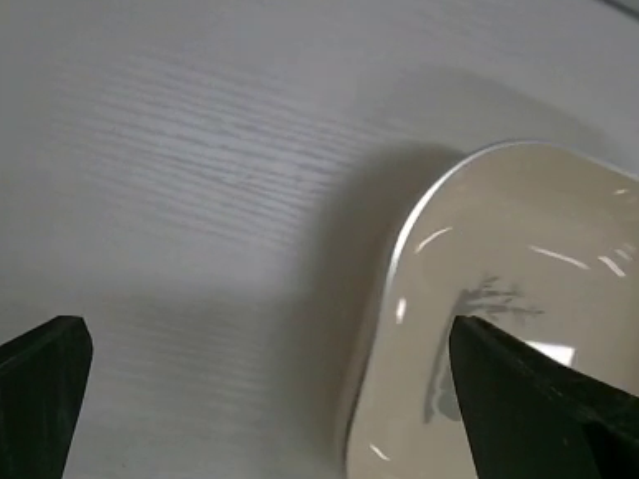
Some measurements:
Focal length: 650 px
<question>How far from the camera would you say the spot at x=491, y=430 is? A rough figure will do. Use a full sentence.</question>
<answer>Looking through the camera, the spot at x=491, y=430 is about 122 mm away.</answer>
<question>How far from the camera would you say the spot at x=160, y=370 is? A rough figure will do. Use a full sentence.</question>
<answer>Looking through the camera, the spot at x=160, y=370 is about 192 mm away.</answer>
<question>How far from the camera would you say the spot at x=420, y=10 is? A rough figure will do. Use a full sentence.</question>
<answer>Looking through the camera, the spot at x=420, y=10 is about 217 mm away.</answer>
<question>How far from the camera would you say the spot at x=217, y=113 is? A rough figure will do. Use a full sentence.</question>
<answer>Looking through the camera, the spot at x=217, y=113 is about 193 mm away.</answer>
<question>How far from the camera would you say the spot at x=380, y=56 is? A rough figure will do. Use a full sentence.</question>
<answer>Looking through the camera, the spot at x=380, y=56 is about 213 mm away.</answer>
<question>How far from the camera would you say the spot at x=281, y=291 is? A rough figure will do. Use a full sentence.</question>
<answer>Looking through the camera, the spot at x=281, y=291 is about 205 mm away.</answer>
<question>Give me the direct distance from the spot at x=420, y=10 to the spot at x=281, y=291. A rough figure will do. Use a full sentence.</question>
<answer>The direct distance between the spot at x=420, y=10 and the spot at x=281, y=291 works out to 103 mm.</answer>
